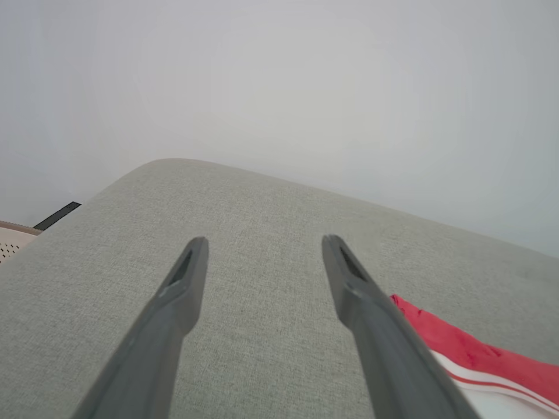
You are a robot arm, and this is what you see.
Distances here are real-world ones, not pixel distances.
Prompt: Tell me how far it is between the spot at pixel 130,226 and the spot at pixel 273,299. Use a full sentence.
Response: Taking depth into account, the spot at pixel 130,226 and the spot at pixel 273,299 are 17.4 centimetres apart.

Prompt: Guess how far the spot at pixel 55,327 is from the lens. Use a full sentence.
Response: The depth of the spot at pixel 55,327 is 20.1 centimetres.

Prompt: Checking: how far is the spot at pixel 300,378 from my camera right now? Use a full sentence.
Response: In this image, the depth of the spot at pixel 300,378 is roughly 20.7 centimetres.

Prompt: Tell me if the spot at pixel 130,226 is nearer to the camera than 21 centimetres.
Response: No

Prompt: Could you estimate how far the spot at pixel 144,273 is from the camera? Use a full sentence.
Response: In camera coordinates, the spot at pixel 144,273 has a depth of 25.6 centimetres.

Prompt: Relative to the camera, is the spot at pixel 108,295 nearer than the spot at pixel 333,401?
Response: No

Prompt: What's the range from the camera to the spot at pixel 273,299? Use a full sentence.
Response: The spot at pixel 273,299 is at a depth of 25.6 centimetres.

